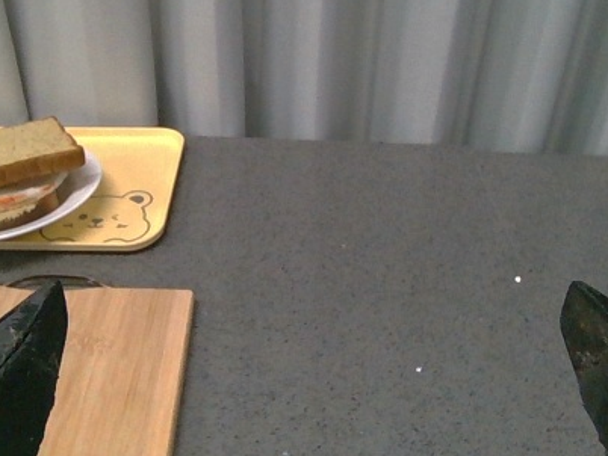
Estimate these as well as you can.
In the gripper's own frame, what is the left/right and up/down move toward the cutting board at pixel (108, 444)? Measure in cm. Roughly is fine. Move 10 cm to the left and 26 cm down.
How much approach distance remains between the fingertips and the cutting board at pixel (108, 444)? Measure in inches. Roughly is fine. 6 in along the approach axis.
